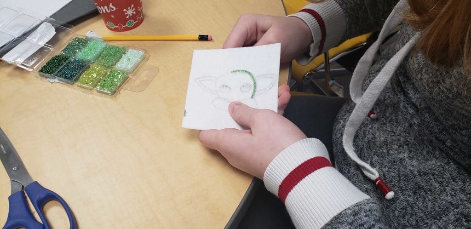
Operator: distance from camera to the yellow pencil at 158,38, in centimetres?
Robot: 49.6 centimetres or so.
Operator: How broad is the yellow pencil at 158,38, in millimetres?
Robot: Close to 6 millimetres.
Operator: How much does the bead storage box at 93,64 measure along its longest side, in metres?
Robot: Maybe 0.126 metres.
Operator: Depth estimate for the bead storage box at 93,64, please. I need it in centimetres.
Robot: The camera is 47.1 centimetres from the bead storage box at 93,64.
